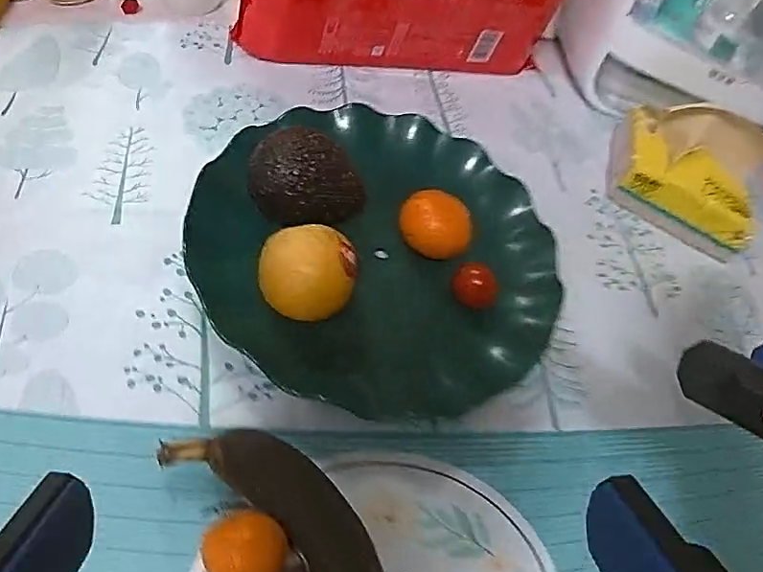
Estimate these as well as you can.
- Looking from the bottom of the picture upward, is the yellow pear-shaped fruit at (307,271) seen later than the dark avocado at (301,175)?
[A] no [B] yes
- A
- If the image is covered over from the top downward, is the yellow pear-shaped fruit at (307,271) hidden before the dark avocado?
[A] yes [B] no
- B
